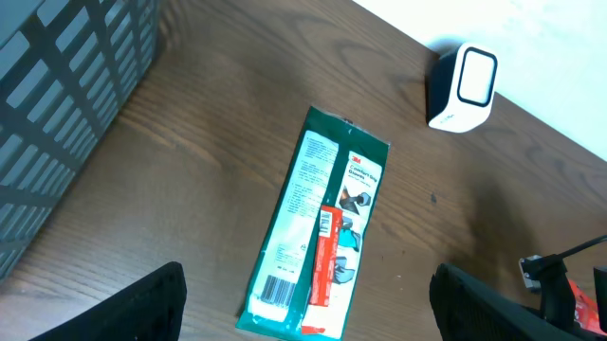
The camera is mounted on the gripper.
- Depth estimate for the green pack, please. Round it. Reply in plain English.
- The estimated depth of the green pack from the camera is 0.43 m.
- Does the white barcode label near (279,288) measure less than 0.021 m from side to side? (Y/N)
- N.
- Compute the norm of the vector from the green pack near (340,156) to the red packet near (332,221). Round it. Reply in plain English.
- Measured point to point, the green pack near (340,156) and the red packet near (332,221) are 0.09 m apart.
